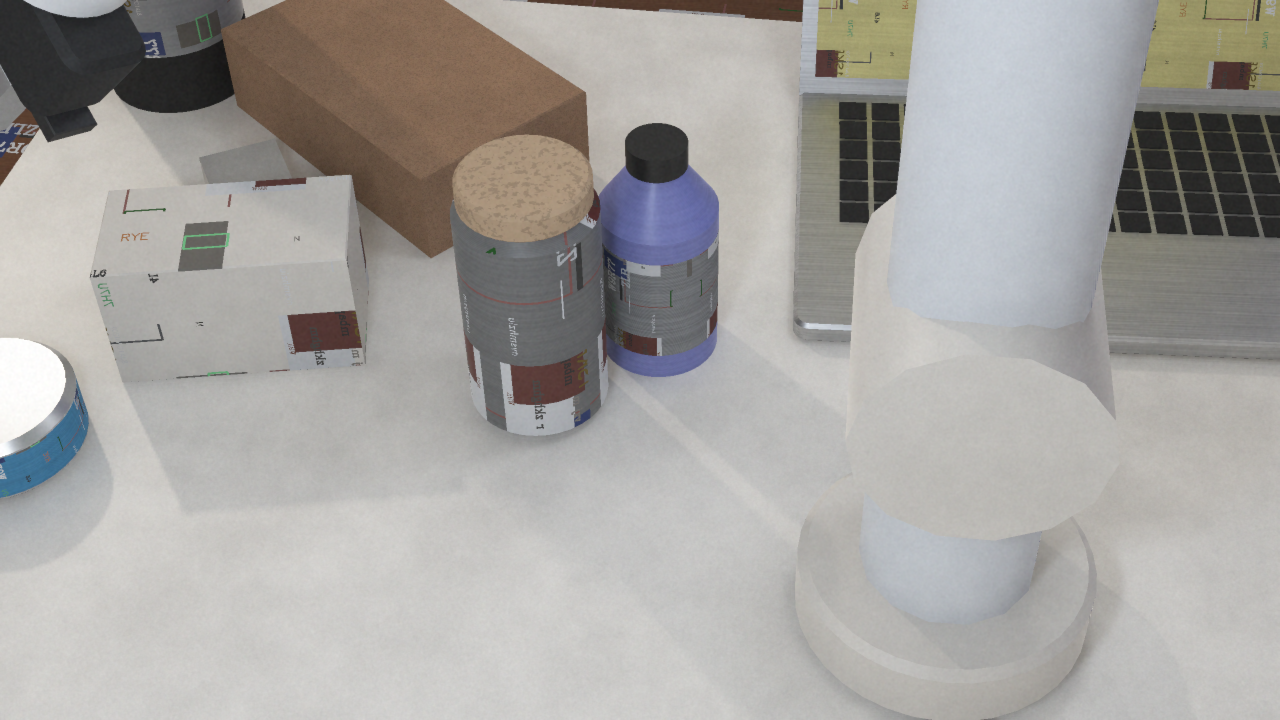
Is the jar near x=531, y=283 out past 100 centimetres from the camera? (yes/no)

No

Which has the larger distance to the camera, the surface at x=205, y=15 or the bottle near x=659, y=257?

The surface at x=205, y=15

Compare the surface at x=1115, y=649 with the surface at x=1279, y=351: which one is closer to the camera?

The surface at x=1115, y=649

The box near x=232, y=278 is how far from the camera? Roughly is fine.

85 centimetres

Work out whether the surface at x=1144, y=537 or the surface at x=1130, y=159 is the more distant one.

The surface at x=1130, y=159

